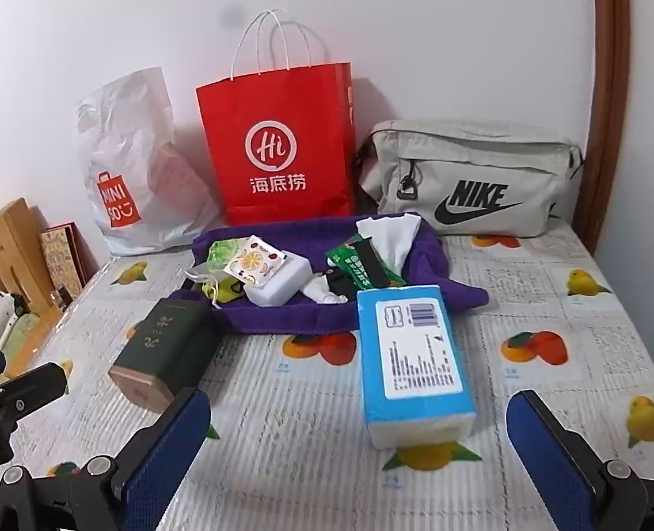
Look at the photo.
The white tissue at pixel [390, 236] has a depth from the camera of 478 millimetres.
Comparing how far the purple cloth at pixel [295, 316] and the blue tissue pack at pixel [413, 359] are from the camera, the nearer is the blue tissue pack.
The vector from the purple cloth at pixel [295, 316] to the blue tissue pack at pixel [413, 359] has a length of 155 millimetres.
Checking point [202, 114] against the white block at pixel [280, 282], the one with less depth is the white block at pixel [280, 282].
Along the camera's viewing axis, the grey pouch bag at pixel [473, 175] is 498 millimetres out.
